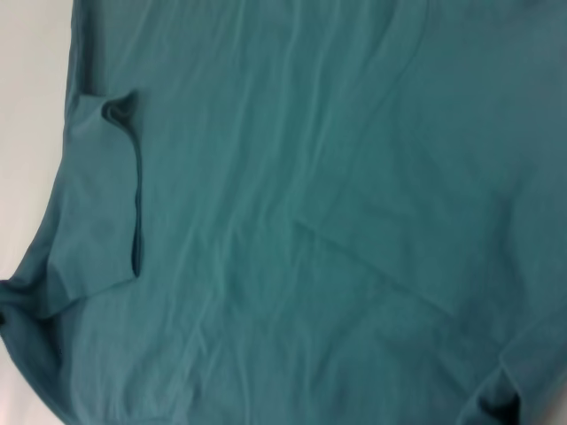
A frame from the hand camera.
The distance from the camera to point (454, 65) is 24 cm.
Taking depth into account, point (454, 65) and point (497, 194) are 6 cm apart.
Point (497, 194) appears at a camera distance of 21 cm.
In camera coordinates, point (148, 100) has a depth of 43 cm.
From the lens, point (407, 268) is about 23 cm away.
